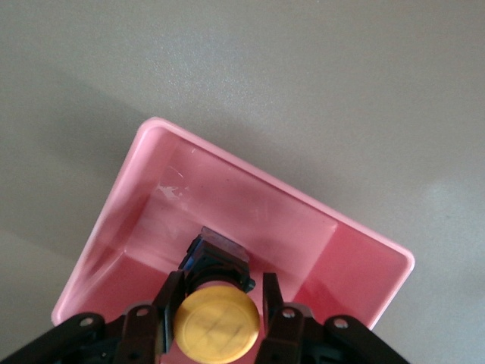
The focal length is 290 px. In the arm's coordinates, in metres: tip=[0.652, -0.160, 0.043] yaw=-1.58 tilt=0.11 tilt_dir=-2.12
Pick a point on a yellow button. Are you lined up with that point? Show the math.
Yellow button: pixel (216, 324)
Spot straight below the gripper: (225, 290)
Offset right in the picture ≈ -0.005 m
Offset up in the picture ≈ 0.004 m
Picture right, in the arm's axes = (cos(yaw), sin(yaw)) = (cos(-1.58), sin(-1.58)) = (-0.009, -1.000)
Picture up, in the arm's axes = (-sin(yaw), cos(yaw)) = (1.000, -0.009)
Move = offset right · picture right + offset up · picture up = -0.005 · (-0.009, -1.000) + 0.004 · (1.000, -0.009) = (0.004, 0.005) m
Target = tip + move = (0.652, -0.160) + (0.004, 0.005) = (0.656, -0.155) m
Length of the move = √(0.004² + 0.005²) = 0.006 m
Lined up (within 0.02 m)? 0.006 < 0.02, so yes
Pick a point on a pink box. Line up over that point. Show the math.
Pink box: pixel (179, 185)
Spot straight below the gripper: (225, 290)
Offset right in the picture ≈ -0.027 m
Offset up in the picture ≈ 0.053 m
Picture right, in the arm's axes = (cos(yaw), sin(yaw)) = (cos(-1.58), sin(-1.58)) = (-0.009, -1.000)
Picture up, in the arm's axes = (-sin(yaw), cos(yaw)) = (1.000, -0.009)
Move = offset right · picture right + offset up · picture up = -0.027 · (-0.009, -1.000) + 0.053 · (1.000, -0.009) = (0.053, 0.027) m
Target = tip + move = (0.652, -0.160) + (0.053, 0.027) = (0.705, -0.133) m
Length of the move = √(0.053² + 0.027²) = 0.059 m
Lined up already (within 0.02 m)? 0.059 ≥ 0.02, so no
